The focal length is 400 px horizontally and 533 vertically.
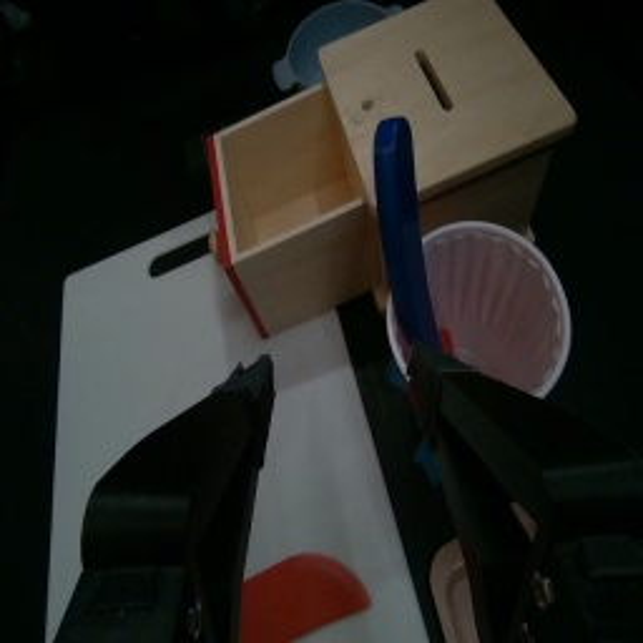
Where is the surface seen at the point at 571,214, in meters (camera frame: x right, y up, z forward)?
(0.231, 0.073, 0.365)

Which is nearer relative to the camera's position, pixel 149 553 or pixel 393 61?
pixel 149 553

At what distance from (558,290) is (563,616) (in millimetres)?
174

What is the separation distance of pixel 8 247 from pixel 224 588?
533mm

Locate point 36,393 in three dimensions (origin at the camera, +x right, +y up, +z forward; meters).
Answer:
(-0.280, -0.054, 0.380)

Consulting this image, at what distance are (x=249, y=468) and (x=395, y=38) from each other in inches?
11.58

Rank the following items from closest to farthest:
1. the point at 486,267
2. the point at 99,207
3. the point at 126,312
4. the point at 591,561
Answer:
the point at 591,561, the point at 486,267, the point at 126,312, the point at 99,207

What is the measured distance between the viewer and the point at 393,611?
0.857 ft

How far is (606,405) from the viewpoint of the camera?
29.1 cm

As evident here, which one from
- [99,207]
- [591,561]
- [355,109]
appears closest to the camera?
[591,561]

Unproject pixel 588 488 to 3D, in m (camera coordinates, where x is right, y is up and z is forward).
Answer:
(0.048, -0.023, 0.071)

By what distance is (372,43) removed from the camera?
0.318 meters

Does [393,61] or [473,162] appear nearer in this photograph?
[473,162]

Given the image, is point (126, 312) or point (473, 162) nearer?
point (473, 162)

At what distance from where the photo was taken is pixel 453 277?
0.867 feet

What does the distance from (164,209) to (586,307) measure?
1.420 ft

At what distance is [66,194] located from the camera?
1.636 ft

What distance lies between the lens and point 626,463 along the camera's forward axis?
0.240 ft

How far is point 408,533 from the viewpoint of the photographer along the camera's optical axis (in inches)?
10.96

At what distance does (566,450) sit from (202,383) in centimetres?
32.0

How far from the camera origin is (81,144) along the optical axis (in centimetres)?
53.9

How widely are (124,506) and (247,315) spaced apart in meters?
0.307

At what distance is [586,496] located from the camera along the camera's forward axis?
71 mm
